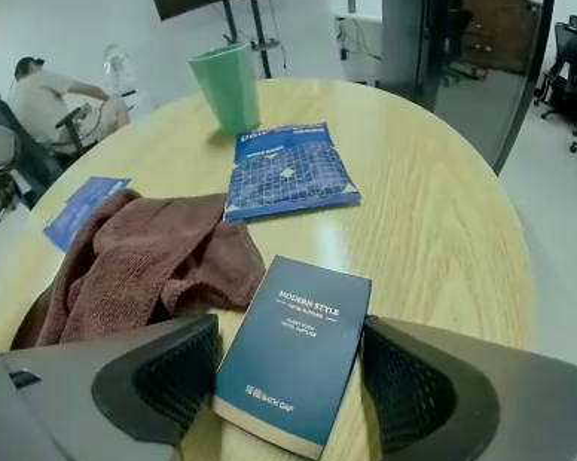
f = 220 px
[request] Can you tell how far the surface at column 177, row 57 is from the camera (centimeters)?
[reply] Depth: 229.0cm.
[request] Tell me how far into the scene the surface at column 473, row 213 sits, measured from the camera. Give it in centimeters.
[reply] Close to 16.9cm.
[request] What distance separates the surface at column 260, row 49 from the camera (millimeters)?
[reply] It's roughly 1801mm from the lens.
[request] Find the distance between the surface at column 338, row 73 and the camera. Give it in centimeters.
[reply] It's 264.8cm away.
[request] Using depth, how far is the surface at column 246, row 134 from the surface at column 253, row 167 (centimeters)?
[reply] Around 7.9cm.
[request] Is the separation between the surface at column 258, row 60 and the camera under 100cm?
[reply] no
